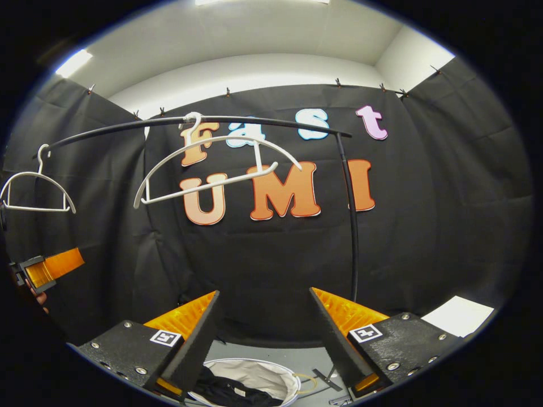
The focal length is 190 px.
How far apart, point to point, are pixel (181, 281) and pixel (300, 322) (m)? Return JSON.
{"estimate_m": 0.822}
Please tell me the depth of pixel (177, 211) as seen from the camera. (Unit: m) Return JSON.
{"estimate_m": 1.052}
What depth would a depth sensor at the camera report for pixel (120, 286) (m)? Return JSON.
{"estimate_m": 0.680}
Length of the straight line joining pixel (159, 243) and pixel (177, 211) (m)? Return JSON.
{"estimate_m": 0.279}
